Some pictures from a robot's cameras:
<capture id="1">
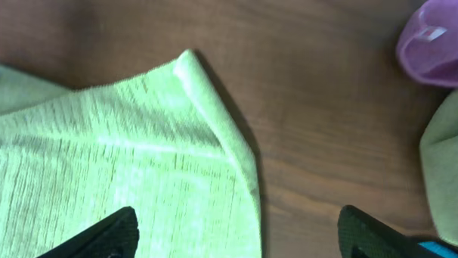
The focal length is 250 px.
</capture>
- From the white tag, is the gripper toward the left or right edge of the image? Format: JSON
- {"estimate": "left"}
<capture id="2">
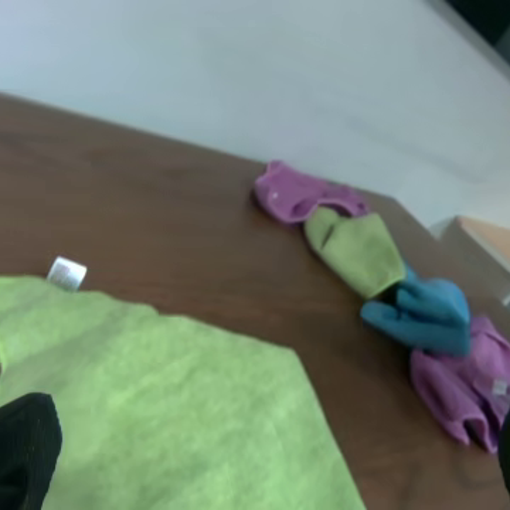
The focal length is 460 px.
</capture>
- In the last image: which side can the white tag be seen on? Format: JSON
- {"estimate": "left"}
